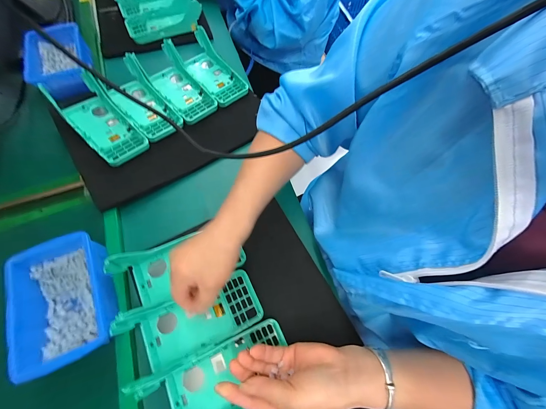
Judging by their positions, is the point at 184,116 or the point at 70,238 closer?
the point at 70,238

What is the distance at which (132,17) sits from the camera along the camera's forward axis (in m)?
0.582

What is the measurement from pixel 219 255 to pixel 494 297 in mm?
236

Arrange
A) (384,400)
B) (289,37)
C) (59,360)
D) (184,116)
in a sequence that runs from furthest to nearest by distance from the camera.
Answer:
(289,37) → (184,116) → (59,360) → (384,400)

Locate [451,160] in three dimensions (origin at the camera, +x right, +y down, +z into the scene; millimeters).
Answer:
(143, -35, 190)

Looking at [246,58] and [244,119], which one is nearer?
[244,119]

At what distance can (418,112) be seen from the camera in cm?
20.4

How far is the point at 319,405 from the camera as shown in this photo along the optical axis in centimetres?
22.8

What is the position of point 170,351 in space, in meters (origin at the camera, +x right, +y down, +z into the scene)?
(-0.134, 0.193, 0.314)

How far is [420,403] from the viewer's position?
24.1 cm

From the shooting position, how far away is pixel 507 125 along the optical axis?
134 millimetres

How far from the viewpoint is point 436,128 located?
0.645 feet

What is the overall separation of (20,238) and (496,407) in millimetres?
638

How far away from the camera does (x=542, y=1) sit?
122 millimetres

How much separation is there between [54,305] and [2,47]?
503mm

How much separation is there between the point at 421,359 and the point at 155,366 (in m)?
0.315

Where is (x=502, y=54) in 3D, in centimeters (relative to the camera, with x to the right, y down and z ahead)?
(12.9, -8.4, 13.3)

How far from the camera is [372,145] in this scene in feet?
0.810

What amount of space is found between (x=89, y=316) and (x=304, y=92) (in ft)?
1.280

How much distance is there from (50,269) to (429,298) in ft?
1.465

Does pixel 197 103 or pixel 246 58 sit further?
pixel 246 58

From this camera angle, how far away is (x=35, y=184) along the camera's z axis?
1.397 feet

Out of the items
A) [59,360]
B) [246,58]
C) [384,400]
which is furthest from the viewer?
[246,58]
